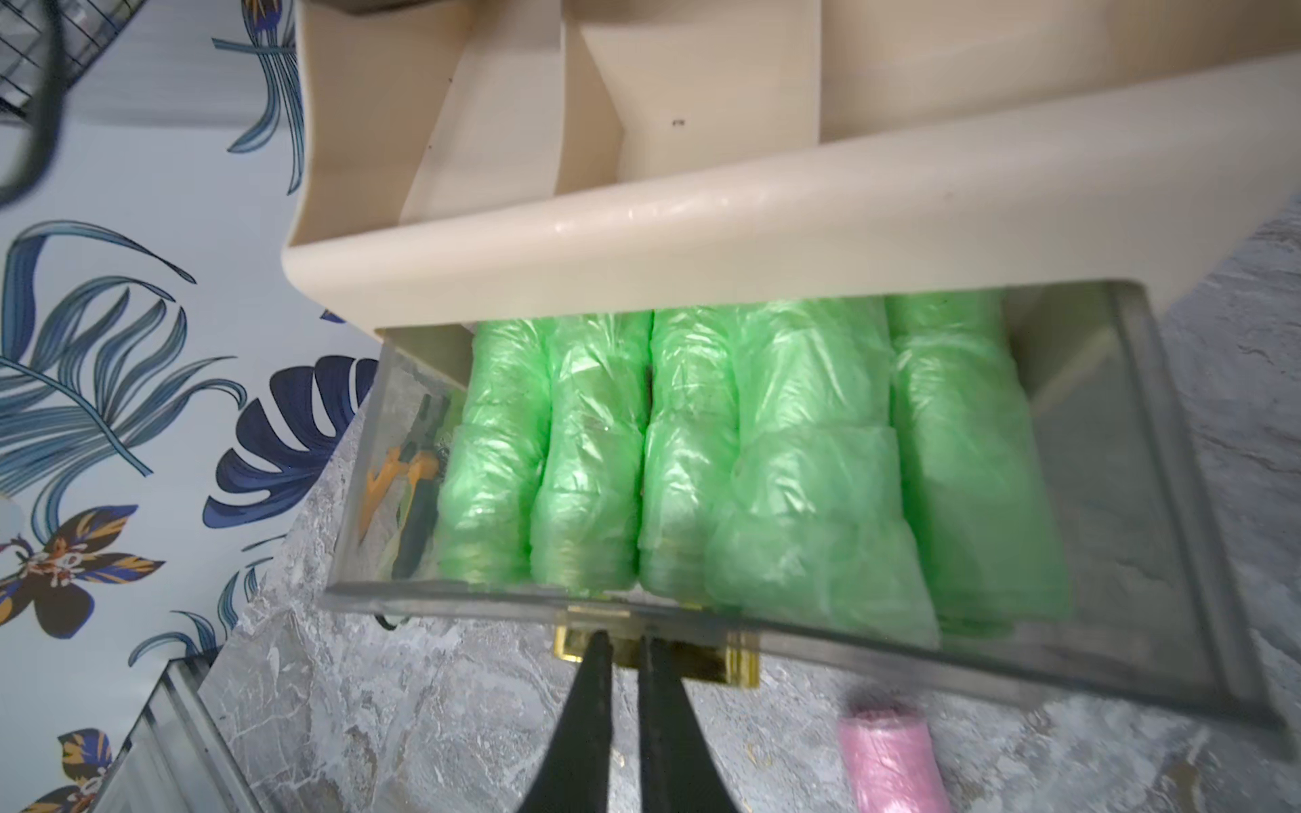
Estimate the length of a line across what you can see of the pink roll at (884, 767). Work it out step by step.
Physical size ≈ 4.0 cm
Opposite edges: (850, 778), (933, 754)
Size in pixels = sqrt((933 - 850)^2 + (778 - 754)^2) = 86 px
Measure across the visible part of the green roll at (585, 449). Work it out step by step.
Physical size ≈ 2.5 cm
Opposite edges: (550, 447), (642, 454)
Size in pixels = sqrt((642 - 550)^2 + (454 - 447)^2) = 92 px
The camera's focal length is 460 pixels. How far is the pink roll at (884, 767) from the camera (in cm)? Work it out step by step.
Distance from the camera = focal length * physical size / size in pixels = 460 * 4.0 / 86 = 21.4 cm
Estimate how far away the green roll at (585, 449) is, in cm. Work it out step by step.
Distance from the camera = focal length * physical size / size in pixels = 460 * 2.5 / 92 = 12.5 cm
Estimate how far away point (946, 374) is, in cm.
10.2
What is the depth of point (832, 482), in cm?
9.5
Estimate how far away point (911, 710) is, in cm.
23.7
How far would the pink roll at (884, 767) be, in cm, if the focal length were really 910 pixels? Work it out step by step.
Distance from the camera = focal length * physical size / size in pixels = 910 * 4.0 / 86 = 42.3 cm
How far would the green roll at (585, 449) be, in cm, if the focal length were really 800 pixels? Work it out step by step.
Distance from the camera = focal length * physical size / size in pixels = 800 * 2.5 / 92 = 21.7 cm
